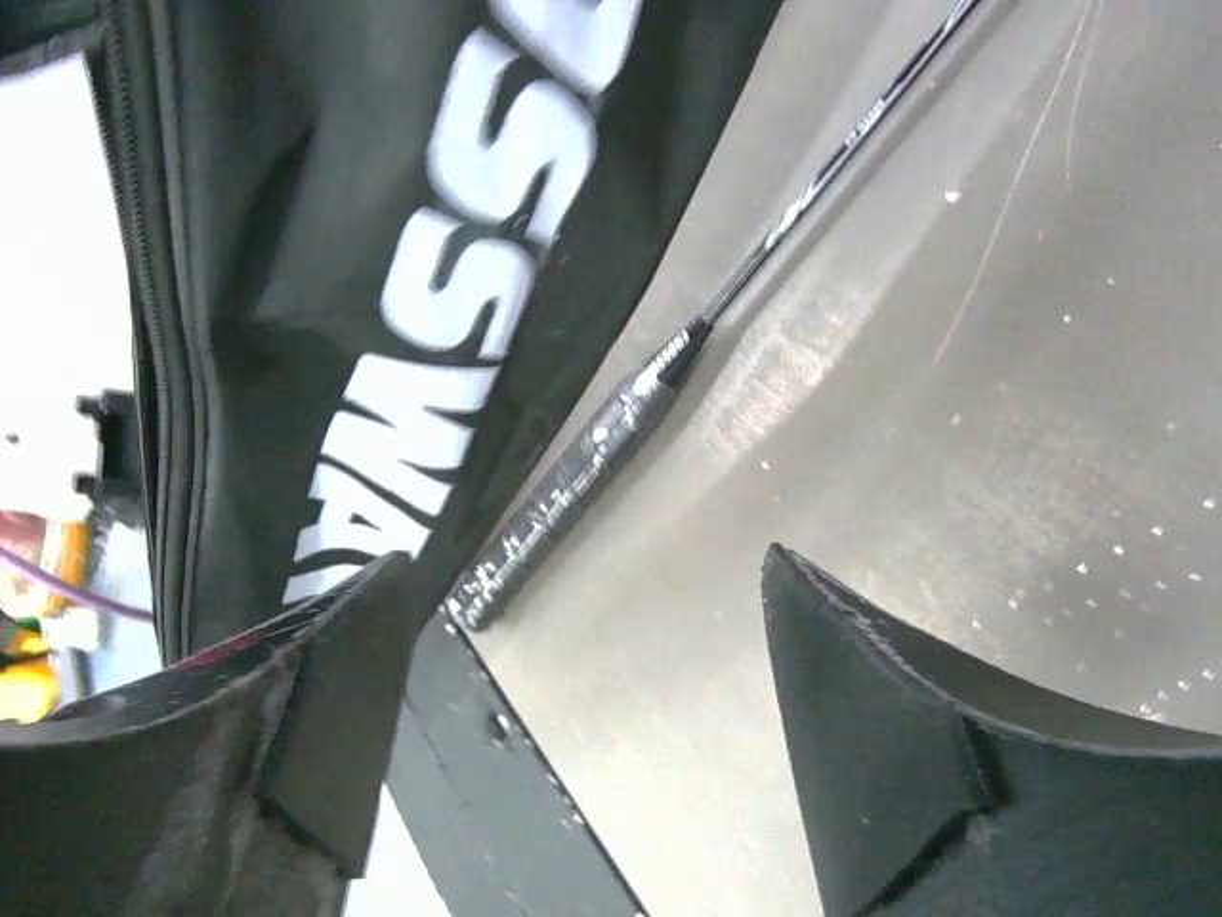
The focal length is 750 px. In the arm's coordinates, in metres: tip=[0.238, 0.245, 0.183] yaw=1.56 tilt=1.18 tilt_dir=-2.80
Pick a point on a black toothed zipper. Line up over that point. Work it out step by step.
Black toothed zipper: pixel (125, 71)
Spot straight below the gripper: (886, 583)
Offset right in the image ~ -0.066 m
Offset up in the image ~ 0.099 m
Image right, in the arm's axes = (cos(yaw), sin(yaw)) = (cos(1.56), sin(1.56)) = (0.011, 1.000)
Image up, in the arm's axes = (-sin(yaw), cos(yaw)) = (-1.000, 0.011)
Move = offset right * image right + offset up * image up = -0.066 * (0.011, 1.000) + 0.099 * (-1.000, 0.011) = (-0.100, -0.065) m
Goal = tip + move = (0.238, 0.245) + (-0.100, -0.065) = (0.138, 0.180) m
Distance to move = sqrt((-0.100)**2 + (-0.065)**2) = 0.119 m
Already lined up (within 0.02 m)? 0.119 >= 0.02, so no
